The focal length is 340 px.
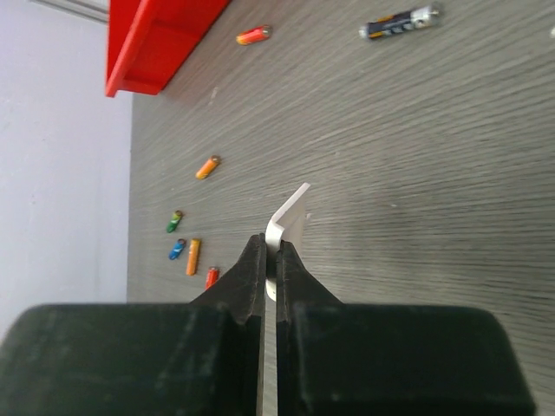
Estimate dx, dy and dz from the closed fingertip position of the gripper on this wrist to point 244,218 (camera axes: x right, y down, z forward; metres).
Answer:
(-0.028, -0.008, 0.152)

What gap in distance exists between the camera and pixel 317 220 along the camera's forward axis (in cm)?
22.1

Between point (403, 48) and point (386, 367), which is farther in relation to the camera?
point (403, 48)

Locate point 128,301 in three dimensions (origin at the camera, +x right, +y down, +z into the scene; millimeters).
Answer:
(-294, 183, 662)

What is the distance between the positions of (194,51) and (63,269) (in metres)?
0.529

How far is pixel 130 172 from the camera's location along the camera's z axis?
27.87 inches

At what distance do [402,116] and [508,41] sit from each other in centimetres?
5.2

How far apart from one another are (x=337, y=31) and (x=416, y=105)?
84 millimetres

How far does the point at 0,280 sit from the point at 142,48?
0.535 meters

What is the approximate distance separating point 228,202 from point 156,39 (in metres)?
0.217

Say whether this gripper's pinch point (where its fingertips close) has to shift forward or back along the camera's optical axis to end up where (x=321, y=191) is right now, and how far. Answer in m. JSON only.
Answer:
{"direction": "forward", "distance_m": 0.070}

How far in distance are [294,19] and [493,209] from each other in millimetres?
200

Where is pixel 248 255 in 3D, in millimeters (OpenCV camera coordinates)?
(-11, 17, 122)

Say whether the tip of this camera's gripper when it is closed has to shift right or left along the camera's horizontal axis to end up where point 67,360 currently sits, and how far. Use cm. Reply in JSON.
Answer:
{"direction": "left", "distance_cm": 1.7}

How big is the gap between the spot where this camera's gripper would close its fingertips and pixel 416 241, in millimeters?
70

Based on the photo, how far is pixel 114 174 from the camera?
29.52 inches

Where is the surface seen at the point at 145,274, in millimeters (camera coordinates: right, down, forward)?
(-224, 112, 568)

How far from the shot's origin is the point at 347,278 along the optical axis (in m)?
0.197

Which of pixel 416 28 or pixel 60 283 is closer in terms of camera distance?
pixel 416 28

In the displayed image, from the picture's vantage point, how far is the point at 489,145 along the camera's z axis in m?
0.137

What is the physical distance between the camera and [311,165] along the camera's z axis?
0.229 m

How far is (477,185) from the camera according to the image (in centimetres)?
14.0

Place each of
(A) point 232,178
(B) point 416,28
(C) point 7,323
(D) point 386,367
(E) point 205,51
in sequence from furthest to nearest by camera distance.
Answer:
(C) point 7,323 → (E) point 205,51 → (A) point 232,178 → (B) point 416,28 → (D) point 386,367

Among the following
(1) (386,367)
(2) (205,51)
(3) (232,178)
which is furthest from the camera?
(2) (205,51)

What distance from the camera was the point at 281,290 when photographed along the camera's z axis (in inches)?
3.56

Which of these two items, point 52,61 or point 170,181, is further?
point 52,61

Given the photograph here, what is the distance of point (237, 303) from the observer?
0.080m
